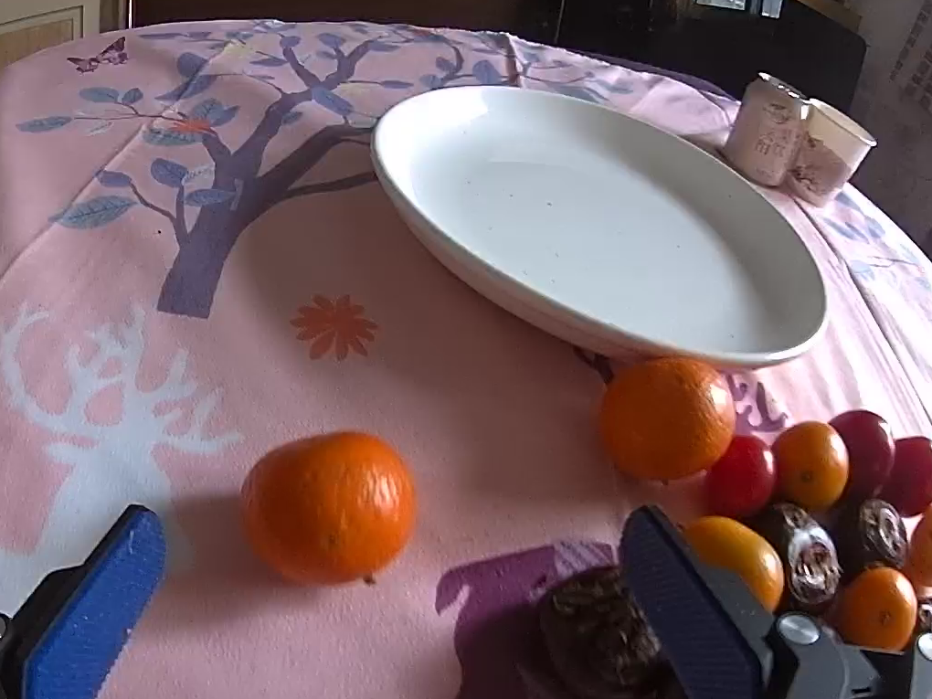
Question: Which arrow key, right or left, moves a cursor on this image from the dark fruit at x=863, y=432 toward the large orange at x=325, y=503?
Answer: left

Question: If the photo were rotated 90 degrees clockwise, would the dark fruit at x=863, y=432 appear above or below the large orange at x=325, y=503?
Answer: below

